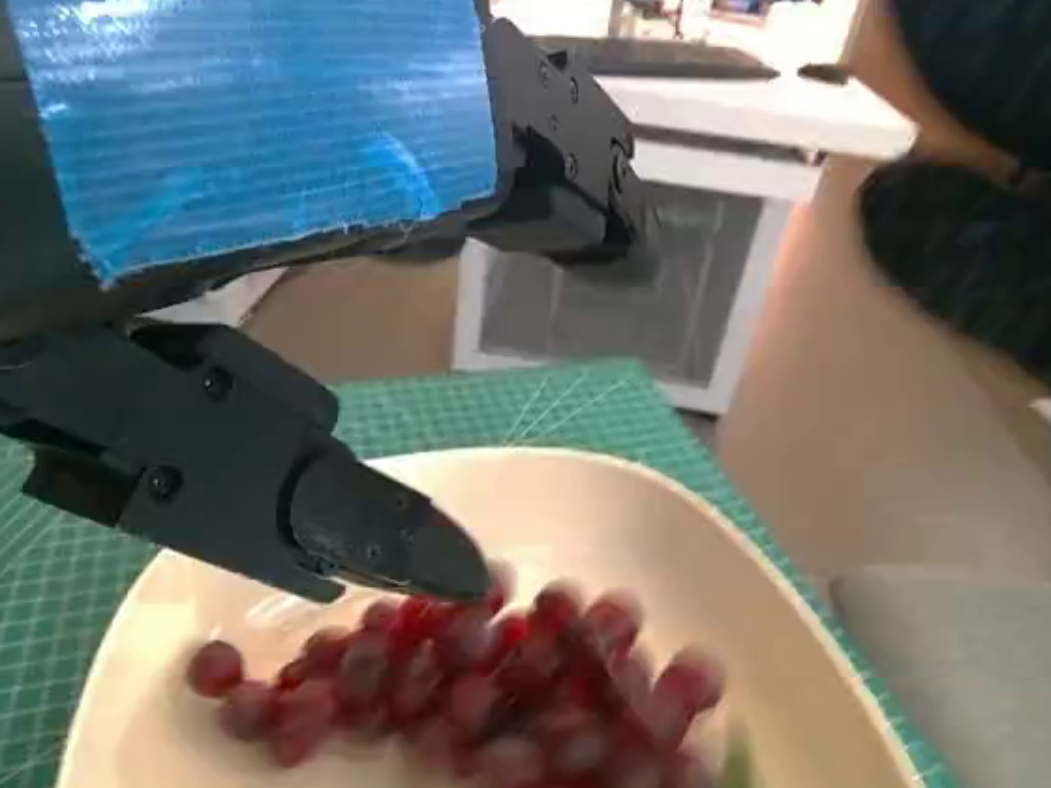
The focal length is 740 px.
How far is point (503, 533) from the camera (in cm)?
30.4
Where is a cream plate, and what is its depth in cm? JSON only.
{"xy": [787, 612], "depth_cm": 26.0}
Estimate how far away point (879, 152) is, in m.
1.075
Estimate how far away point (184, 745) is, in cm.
22.3
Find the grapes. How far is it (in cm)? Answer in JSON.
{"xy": [468, 685], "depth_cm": 22.0}
